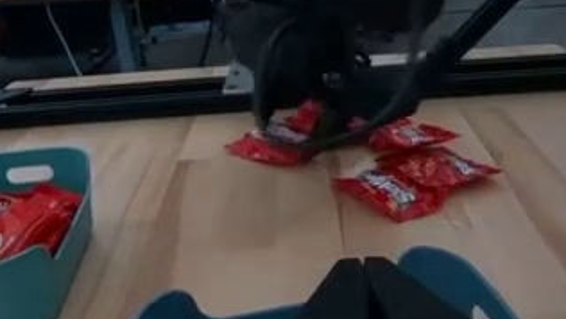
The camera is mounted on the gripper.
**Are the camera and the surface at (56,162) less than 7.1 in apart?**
no

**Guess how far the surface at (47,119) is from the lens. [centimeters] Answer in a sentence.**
The camera sees the surface at (47,119) at a depth of 64.7 cm.

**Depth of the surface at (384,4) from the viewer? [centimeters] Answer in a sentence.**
The surface at (384,4) has a depth from the camera of 37.0 cm.

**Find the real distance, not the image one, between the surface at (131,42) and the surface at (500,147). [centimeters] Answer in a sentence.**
The vector from the surface at (131,42) to the surface at (500,147) has a length of 242.4 cm.

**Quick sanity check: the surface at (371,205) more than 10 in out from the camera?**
yes

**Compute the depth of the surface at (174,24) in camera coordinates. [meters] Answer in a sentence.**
The surface at (174,24) lies at roughly 3.625 m from the camera.

